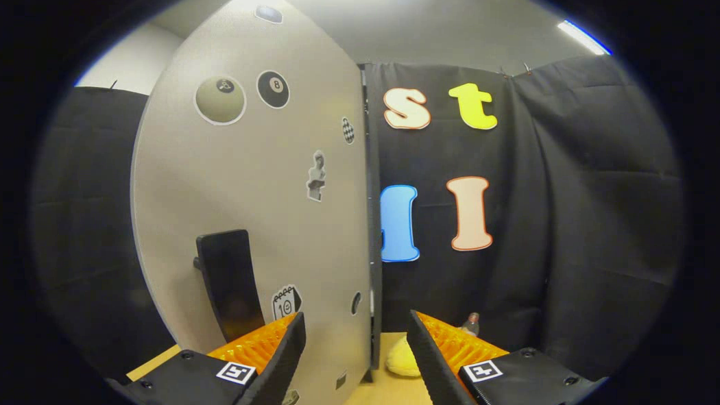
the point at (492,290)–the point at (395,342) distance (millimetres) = 424
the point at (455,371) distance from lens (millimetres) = 65
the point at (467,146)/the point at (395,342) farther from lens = point at (467,146)
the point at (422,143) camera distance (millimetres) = 782
